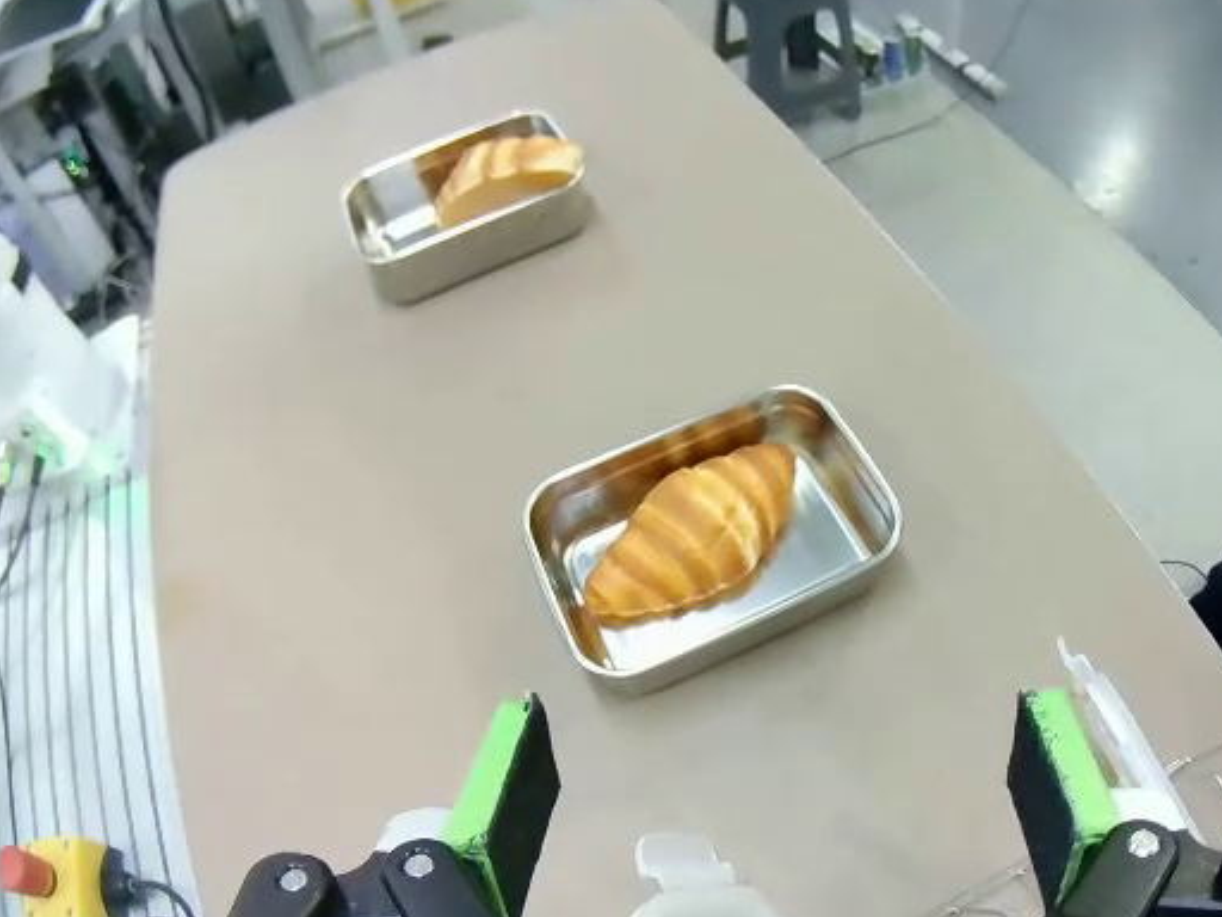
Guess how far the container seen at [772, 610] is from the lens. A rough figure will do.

43 cm

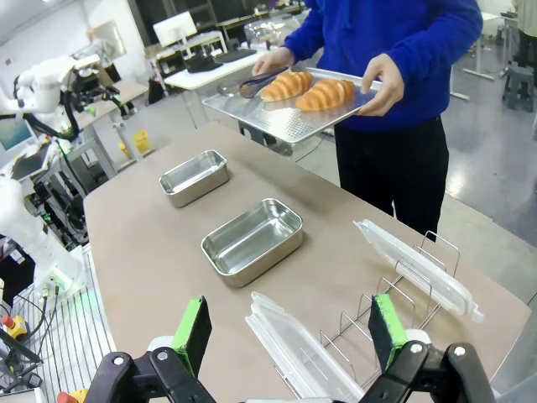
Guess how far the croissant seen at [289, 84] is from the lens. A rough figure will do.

59 cm

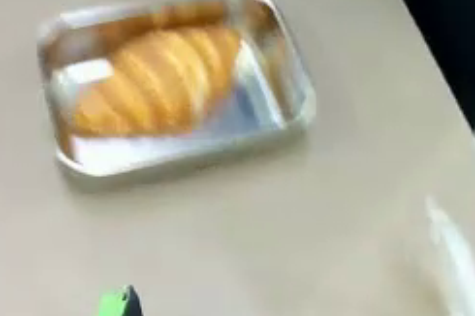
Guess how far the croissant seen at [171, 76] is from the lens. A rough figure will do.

50 cm

